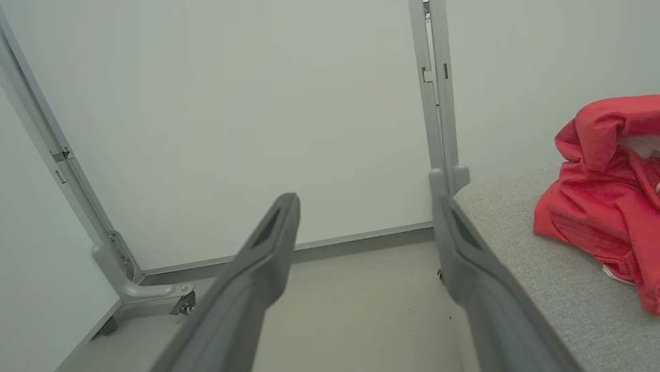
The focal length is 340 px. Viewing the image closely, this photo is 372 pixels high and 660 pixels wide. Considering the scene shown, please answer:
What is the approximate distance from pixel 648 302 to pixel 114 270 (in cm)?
109.8

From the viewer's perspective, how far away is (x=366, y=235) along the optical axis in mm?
973

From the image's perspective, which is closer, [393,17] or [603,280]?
[603,280]

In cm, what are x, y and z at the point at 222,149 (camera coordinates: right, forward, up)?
(-28.5, 90.8, 9.6)

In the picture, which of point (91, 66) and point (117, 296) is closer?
point (91, 66)

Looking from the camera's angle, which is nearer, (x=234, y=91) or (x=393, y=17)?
(x=393, y=17)

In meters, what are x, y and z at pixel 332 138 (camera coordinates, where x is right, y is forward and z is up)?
(0.006, 0.869, 0.124)

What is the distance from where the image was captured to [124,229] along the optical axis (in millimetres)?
1039

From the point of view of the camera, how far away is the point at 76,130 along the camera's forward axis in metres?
0.917

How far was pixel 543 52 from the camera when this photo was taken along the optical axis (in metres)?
0.733

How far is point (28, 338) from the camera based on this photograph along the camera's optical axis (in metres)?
0.720

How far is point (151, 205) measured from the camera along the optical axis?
0.997m

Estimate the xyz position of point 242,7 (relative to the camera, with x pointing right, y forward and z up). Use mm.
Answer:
(-201, 762, 407)

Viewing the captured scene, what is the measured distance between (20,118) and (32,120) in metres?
0.048

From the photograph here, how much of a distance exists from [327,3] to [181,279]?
0.928 meters

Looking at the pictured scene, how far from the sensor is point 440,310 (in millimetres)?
746

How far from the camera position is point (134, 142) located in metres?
0.919

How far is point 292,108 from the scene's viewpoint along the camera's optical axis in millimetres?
846

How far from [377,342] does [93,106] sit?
91.2 centimetres

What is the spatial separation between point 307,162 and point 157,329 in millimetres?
619

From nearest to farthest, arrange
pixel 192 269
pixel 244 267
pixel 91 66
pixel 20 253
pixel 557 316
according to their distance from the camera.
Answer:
pixel 244 267, pixel 557 316, pixel 20 253, pixel 91 66, pixel 192 269

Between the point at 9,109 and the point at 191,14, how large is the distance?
0.463 metres

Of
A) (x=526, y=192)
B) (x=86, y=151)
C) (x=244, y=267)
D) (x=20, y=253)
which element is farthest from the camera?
(x=86, y=151)
